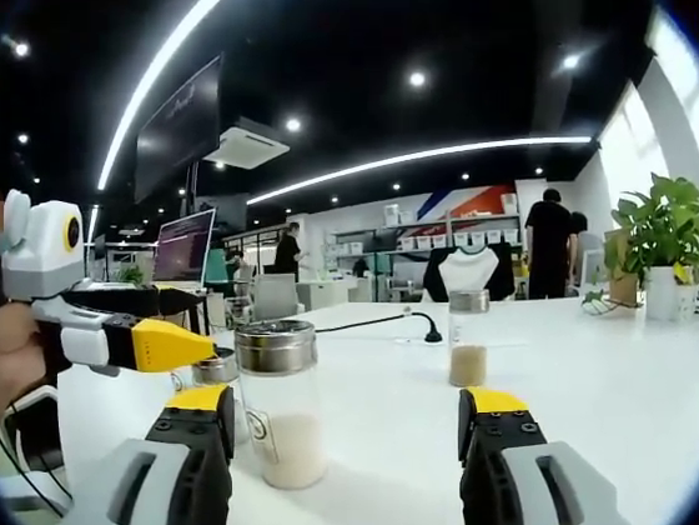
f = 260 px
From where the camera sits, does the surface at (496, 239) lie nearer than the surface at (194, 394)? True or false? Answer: False.
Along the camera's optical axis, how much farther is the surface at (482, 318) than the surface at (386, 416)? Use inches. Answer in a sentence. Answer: The depth of the surface at (482, 318) minus the depth of the surface at (386, 416) comes out to 1.8 in.
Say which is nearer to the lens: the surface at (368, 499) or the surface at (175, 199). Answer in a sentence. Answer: From the camera's viewpoint, the closer of the surface at (368, 499) and the surface at (175, 199) is the surface at (368, 499).
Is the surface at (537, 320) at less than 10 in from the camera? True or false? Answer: False.
